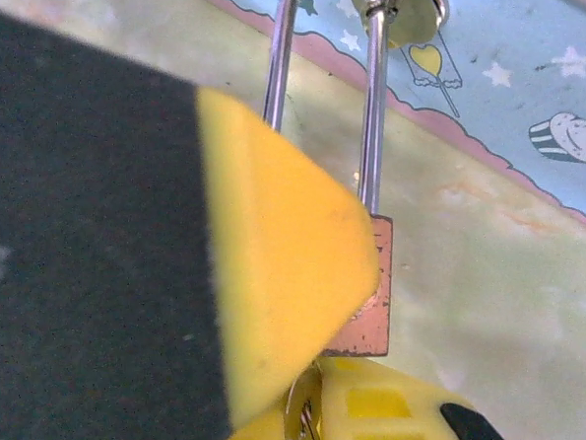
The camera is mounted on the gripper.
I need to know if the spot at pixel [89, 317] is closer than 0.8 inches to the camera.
no
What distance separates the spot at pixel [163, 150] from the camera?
1.5 inches
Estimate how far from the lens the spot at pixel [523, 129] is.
3.8 inches
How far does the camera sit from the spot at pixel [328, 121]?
4.9 inches
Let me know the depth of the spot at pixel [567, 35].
2.9 inches
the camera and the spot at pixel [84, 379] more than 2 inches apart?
no
